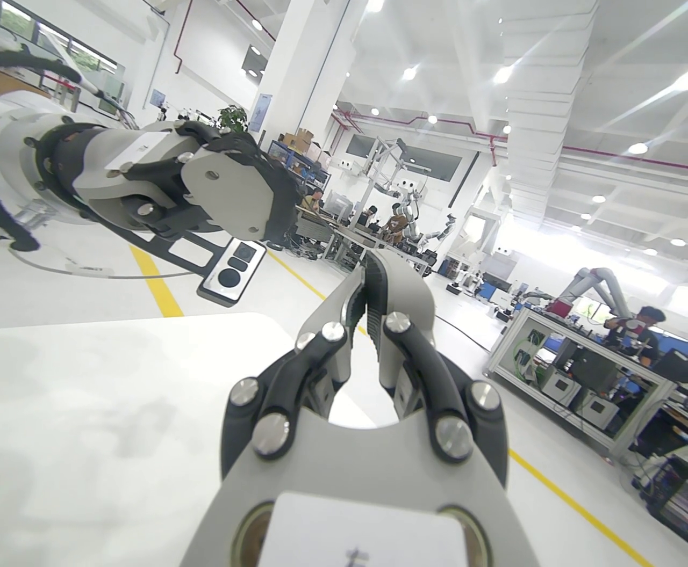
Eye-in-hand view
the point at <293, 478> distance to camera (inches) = 1.9
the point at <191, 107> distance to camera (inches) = 249.9
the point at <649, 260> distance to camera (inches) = 220.4
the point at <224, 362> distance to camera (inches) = 16.3
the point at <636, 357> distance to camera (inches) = 88.7
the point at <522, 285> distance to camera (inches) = 250.2
